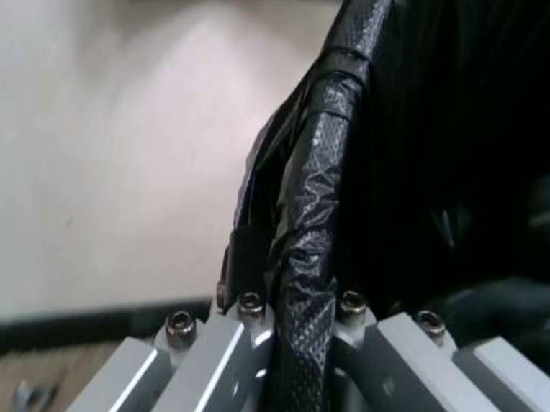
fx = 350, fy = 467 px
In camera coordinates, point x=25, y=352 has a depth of 46 centimetres.
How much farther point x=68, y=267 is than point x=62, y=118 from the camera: 8 centimetres.
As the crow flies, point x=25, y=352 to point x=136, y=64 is 35 centimetres.
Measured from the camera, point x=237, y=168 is 43 centimetres away.
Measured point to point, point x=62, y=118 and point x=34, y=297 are 20 centimetres apart.
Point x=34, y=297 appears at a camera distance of 43 centimetres.
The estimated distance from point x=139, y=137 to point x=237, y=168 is 12 centimetres.
